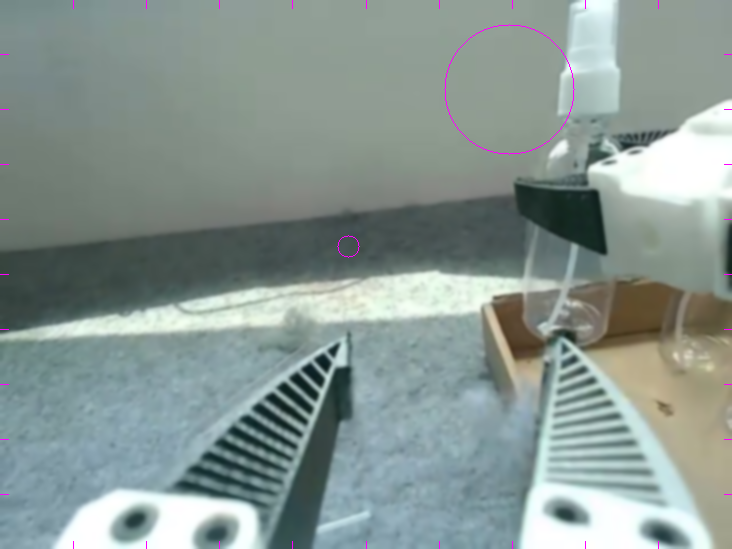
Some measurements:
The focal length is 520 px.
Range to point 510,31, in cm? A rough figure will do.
From the lens, point 510,31 is about 40 cm away.

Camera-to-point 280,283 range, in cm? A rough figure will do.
The range from the camera to point 280,283 is 41 cm.

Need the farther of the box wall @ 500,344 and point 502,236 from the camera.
Of the box wall @ 500,344 and point 502,236, the one farther from the camera is point 502,236.

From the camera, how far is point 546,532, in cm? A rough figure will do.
Point 546,532 sits 7 cm from the camera.

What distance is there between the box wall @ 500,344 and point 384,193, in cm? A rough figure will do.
The distance from the box wall @ 500,344 to point 384,193 is 24 cm.

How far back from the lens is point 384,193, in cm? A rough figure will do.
In this image, the depth of point 384,193 is roughly 48 cm.

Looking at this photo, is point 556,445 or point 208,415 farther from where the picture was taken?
From the camera's viewpoint, the farther of point 556,445 and point 208,415 is point 208,415.

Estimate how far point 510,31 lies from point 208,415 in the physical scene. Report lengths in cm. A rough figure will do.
The distance separating point 208,415 and point 510,31 is roughly 35 cm.

